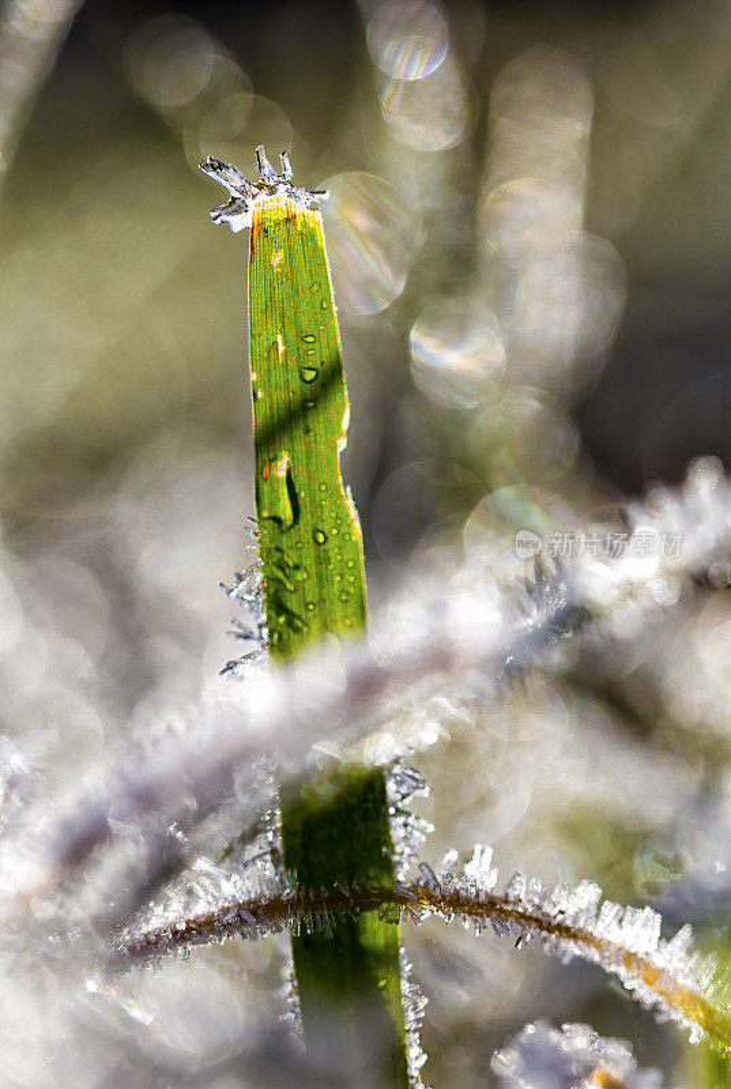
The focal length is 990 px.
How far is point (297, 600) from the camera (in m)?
0.048
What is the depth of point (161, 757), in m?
0.038
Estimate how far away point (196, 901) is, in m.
0.039
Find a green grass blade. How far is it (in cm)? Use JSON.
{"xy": [311, 617], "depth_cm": 4.8}
